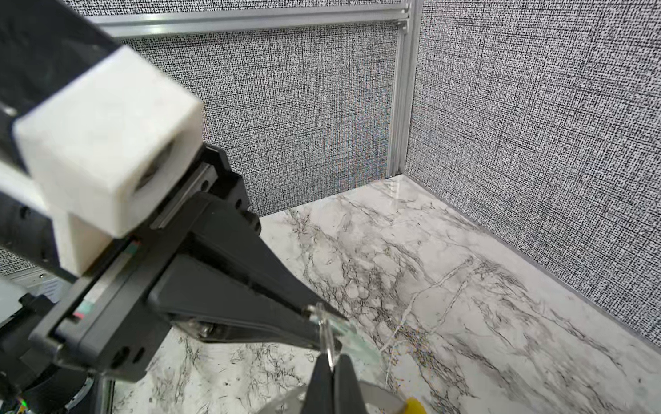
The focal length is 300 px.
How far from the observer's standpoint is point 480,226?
2.238ft

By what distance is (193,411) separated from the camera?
39.2 cm

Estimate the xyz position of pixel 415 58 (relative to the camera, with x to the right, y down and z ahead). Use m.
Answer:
(0.219, -0.360, 0.758)

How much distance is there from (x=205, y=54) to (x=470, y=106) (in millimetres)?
566

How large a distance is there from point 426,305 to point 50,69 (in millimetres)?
526

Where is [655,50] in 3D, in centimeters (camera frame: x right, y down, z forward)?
(43.1, -19.4, 38.1)

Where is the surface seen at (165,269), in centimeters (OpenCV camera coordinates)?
(-6.7, 2.3, 12.2)

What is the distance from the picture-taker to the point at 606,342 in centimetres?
44.0

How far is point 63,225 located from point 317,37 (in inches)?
26.74

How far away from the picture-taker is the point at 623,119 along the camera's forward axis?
1.409 feet

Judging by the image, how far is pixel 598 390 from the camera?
0.39 meters

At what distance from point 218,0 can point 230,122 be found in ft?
0.71

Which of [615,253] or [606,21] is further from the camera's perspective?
[615,253]

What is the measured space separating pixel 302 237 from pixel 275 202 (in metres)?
0.19

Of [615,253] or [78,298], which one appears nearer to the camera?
[78,298]

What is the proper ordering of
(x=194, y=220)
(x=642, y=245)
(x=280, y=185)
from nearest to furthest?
(x=194, y=220) < (x=642, y=245) < (x=280, y=185)

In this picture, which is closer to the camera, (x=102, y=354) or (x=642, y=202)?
(x=102, y=354)

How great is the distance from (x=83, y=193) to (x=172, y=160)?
2.2 cm

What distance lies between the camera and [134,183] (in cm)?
6.7

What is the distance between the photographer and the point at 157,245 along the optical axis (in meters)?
0.12

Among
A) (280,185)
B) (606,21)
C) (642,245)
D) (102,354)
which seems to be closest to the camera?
(102,354)

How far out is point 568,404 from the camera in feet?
1.24

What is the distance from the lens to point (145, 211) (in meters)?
0.08
